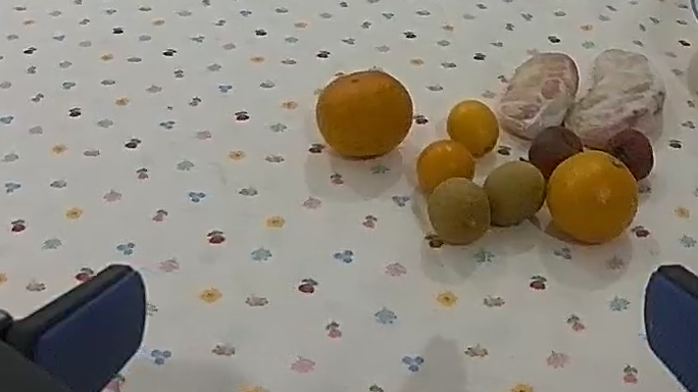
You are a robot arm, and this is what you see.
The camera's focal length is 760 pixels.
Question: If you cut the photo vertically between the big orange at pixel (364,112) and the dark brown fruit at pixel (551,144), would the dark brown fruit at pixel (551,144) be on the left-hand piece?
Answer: no

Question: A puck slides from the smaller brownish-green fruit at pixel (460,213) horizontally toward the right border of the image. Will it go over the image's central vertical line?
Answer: no

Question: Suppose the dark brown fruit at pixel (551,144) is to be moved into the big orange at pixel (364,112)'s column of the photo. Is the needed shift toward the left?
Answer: yes

